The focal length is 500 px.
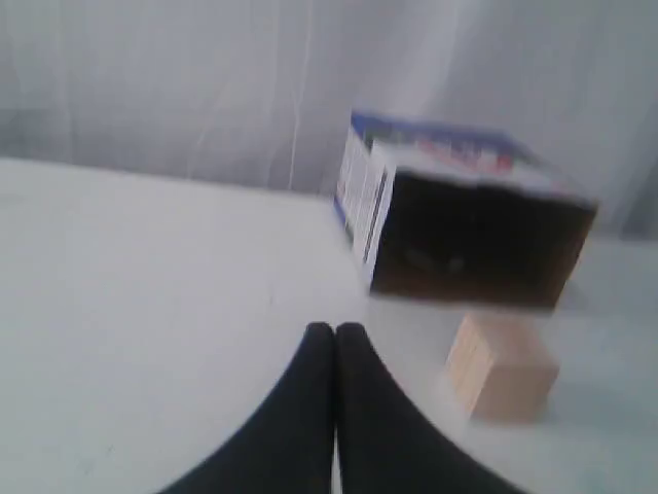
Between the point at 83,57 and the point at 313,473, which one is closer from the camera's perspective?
the point at 313,473

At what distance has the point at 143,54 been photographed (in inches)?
26.14

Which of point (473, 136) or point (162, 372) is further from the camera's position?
point (473, 136)

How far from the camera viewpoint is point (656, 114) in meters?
0.805

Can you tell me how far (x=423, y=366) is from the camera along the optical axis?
458mm

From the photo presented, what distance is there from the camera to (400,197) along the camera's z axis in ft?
1.618

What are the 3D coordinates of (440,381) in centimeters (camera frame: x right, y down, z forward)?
(9.9, 13.7, 44.4)

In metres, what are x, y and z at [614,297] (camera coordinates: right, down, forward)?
(0.385, 0.099, 0.687)

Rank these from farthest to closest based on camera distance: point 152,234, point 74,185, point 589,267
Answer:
point 589,267
point 74,185
point 152,234

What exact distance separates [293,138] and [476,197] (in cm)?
32.0

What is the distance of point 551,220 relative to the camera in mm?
541

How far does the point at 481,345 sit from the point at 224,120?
0.477 m

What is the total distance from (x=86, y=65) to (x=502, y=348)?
60.2cm

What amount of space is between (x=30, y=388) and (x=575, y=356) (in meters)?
0.495

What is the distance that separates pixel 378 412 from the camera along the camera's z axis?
0.078 m

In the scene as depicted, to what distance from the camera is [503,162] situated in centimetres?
60.4

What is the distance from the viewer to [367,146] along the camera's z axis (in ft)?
1.905

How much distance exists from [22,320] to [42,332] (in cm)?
2.3

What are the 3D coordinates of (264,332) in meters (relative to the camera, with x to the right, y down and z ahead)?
(-0.056, 0.097, 0.449)

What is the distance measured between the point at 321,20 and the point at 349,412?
2.172 feet

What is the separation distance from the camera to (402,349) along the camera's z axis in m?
0.473

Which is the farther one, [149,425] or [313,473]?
[149,425]

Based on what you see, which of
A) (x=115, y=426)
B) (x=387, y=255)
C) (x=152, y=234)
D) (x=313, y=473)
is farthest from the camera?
(x=152, y=234)
